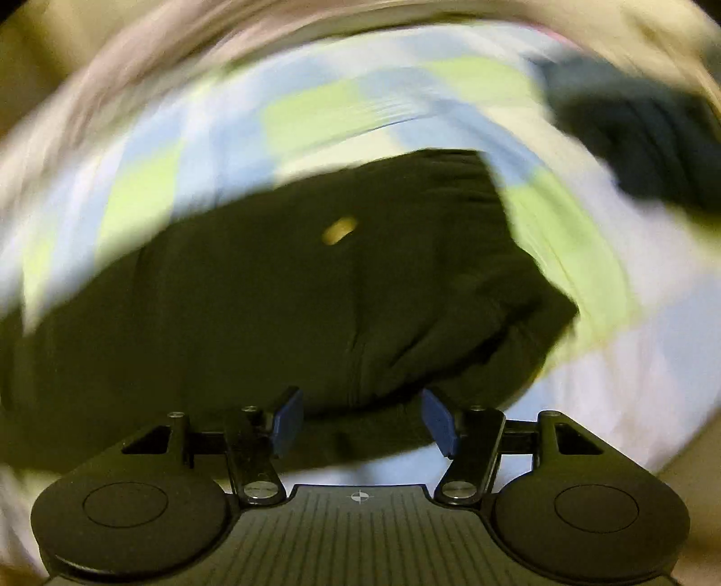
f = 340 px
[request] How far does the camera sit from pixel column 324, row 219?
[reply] About 251 millimetres.
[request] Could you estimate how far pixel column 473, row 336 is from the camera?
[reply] About 207 millimetres.
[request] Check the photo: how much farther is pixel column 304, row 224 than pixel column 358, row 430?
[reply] About 49 millimetres.
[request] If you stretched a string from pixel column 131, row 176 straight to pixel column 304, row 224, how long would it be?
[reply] About 371 millimetres.
